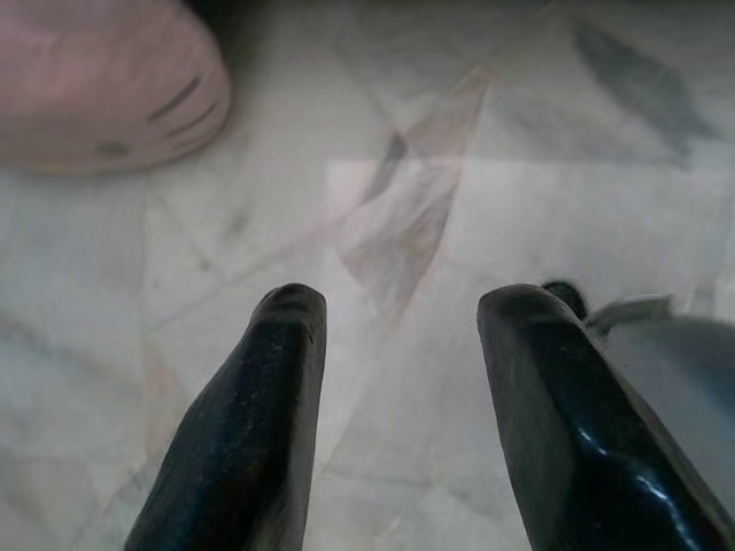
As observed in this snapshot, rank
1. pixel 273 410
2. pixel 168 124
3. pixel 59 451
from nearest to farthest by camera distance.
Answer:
1. pixel 273 410
2. pixel 168 124
3. pixel 59 451

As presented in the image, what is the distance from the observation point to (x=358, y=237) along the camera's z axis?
2.070 ft

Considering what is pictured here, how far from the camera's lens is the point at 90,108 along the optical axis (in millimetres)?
466

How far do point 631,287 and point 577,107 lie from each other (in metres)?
0.240

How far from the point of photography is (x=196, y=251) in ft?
2.167

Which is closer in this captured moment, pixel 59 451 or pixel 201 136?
pixel 201 136

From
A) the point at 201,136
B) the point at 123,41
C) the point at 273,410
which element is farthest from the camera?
the point at 201,136

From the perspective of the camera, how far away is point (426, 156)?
2.031 ft

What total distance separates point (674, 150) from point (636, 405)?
64.5 cm

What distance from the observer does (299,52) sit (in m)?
0.687

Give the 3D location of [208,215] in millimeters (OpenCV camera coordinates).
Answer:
(-231, -81, 658)

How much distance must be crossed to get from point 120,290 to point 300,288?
69.6cm

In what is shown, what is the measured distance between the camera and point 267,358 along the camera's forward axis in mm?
65

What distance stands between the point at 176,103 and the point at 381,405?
44.9 cm

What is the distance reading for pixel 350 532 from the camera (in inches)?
24.94

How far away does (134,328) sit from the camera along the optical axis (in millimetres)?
684

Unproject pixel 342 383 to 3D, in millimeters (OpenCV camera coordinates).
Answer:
(-38, 153, 631)

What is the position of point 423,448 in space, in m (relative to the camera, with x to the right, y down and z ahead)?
(0.070, 0.236, 0.615)

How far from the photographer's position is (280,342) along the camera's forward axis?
6.8cm

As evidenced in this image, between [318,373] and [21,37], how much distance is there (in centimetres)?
47.1

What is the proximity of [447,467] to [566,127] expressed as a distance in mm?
471

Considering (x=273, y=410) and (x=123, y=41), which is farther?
(x=123, y=41)

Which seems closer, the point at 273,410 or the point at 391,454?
the point at 273,410
